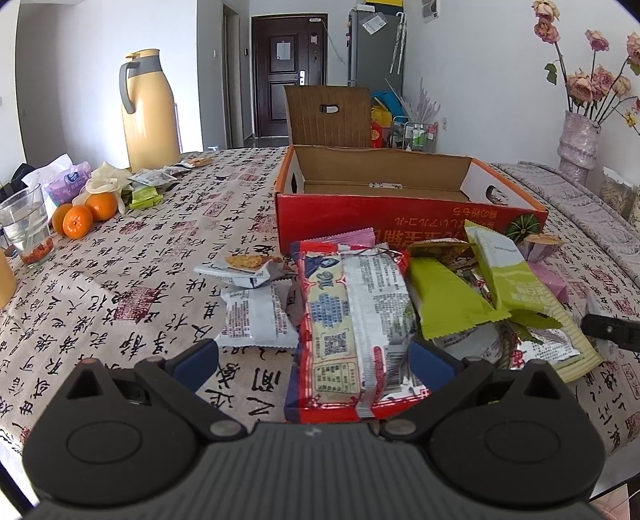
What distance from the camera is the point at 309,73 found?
13.083 feet

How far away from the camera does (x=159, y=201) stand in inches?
17.49

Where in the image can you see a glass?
(26, 226)

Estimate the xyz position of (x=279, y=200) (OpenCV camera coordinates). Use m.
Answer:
(-0.034, -0.064, 0.277)

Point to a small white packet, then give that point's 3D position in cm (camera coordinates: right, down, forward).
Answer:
(256, 313), at (-4.2, 3.3, 21.0)

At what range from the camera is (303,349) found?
0.588 ft

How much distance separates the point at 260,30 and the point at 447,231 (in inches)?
195.54

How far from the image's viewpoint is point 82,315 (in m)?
0.229

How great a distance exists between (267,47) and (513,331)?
5037 mm

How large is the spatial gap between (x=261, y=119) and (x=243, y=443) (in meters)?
4.990

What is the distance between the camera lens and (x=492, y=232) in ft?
0.841

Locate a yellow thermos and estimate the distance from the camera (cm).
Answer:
(147, 112), 54.1 cm

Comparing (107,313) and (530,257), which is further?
(530,257)

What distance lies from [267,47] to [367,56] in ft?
7.200

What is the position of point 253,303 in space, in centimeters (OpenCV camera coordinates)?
(-4.5, 2.7, 21.7)

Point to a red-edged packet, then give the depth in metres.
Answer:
(357, 328), 0.178 metres

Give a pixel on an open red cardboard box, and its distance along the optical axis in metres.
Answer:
(407, 217), 0.285 metres

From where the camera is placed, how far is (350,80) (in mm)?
2658

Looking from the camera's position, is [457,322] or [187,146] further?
[187,146]

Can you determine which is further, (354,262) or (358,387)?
(354,262)

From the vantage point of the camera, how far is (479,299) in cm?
16.5

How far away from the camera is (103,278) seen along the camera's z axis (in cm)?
27.3
